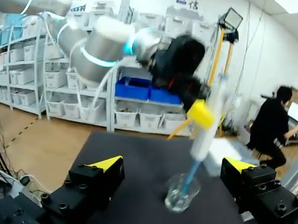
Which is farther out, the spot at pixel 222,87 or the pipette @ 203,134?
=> pipette @ 203,134
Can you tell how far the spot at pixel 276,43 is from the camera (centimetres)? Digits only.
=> 167.3
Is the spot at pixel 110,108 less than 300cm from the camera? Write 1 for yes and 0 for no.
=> 1
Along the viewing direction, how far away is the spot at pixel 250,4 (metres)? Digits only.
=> 1.449
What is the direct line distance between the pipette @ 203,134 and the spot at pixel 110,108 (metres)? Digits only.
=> 1.680
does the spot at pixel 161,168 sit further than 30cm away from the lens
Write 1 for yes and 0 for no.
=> 1
